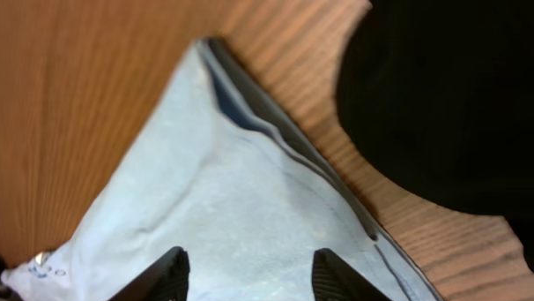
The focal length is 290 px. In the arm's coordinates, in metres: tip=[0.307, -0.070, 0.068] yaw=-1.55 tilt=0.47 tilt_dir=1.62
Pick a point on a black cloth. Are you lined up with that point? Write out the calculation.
Black cloth: pixel (429, 34)
Where the gripper would land: (310, 173)
Offset right in the image: about 0.039 m
Offset up in the image: about 0.068 m
Image right, in the arm's axes = (cos(yaw), sin(yaw)) = (cos(-1.55), sin(-1.55)) = (0.021, -1.000)
Image up, in the arm's axes = (-sin(yaw), cos(yaw)) = (1.000, 0.021)
Move = offset right * image right + offset up * image up = 0.039 * (0.021, -1.000) + 0.068 * (1.000, 0.021) = (0.069, -0.038) m
Target = tip + move = (0.307, -0.070) + (0.069, -0.038) = (0.376, -0.108) m
Length of the move = sqrt(0.069^2 + (-0.038)^2) = 0.079 m
Lined up (within 0.02 m)? 0.079 >= 0.02, so no
